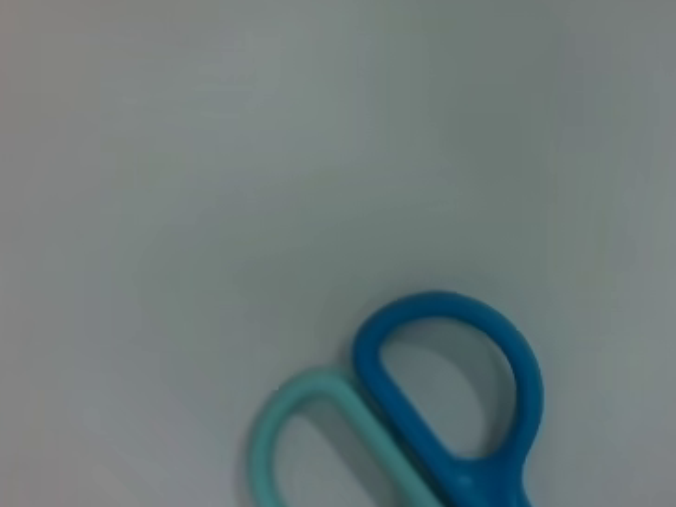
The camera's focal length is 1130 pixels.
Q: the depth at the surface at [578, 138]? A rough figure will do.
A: around 20 centimeters
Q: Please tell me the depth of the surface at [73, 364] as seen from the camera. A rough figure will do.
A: around 20 centimeters
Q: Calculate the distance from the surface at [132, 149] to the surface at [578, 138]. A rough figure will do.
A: around 8 centimeters
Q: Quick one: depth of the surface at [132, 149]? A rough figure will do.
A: around 20 centimeters
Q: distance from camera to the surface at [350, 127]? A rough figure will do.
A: around 20 centimeters
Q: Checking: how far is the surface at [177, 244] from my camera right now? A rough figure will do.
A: around 20 centimeters
